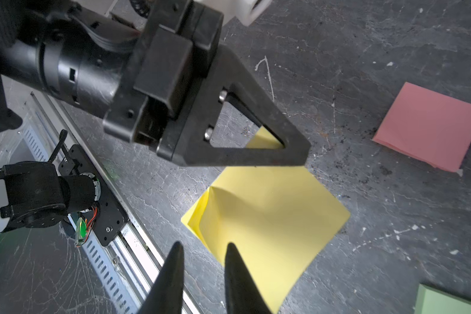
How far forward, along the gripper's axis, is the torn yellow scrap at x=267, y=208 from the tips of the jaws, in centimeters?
Looks like 3 cm.

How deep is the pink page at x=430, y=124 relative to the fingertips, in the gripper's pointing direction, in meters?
Close to 0.15 m.

